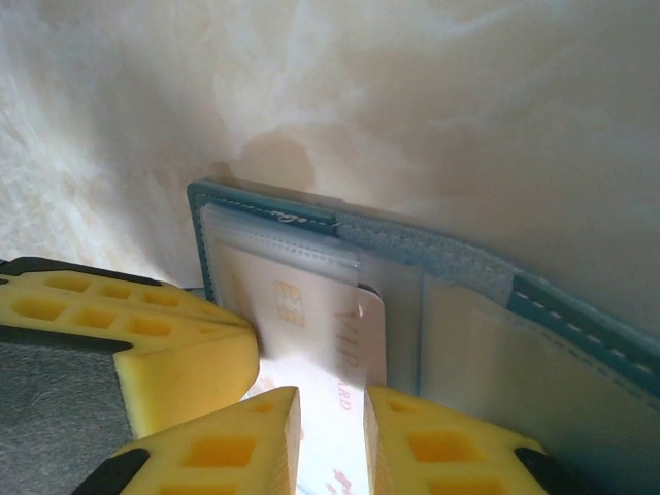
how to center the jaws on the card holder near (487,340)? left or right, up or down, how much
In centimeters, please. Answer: right: 3.0 cm, up: 2.3 cm
